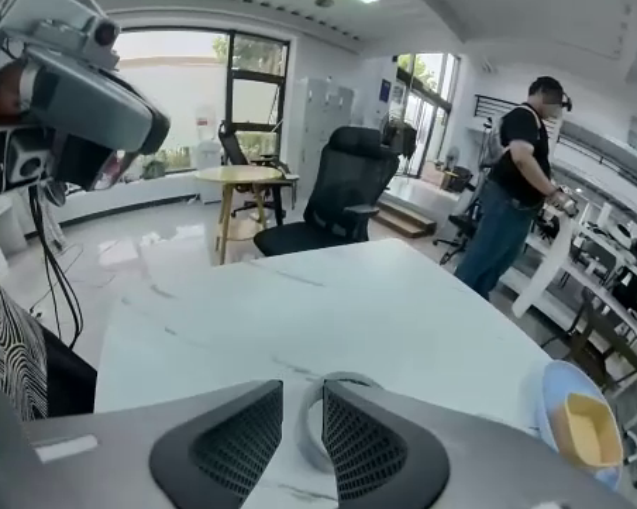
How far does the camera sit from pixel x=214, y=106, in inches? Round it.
106
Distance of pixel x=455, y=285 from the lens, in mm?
453
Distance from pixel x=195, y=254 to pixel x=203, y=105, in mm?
2438
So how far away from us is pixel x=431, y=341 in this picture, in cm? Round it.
30
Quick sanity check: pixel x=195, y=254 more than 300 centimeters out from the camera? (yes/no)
no
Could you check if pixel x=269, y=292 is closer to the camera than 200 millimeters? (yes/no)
no
